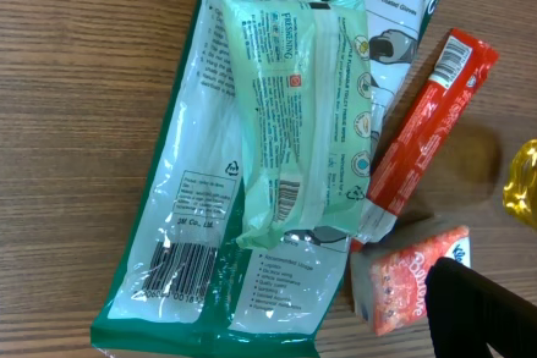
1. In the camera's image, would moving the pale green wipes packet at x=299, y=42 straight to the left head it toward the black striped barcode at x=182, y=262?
Yes
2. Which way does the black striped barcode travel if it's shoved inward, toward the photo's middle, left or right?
Right
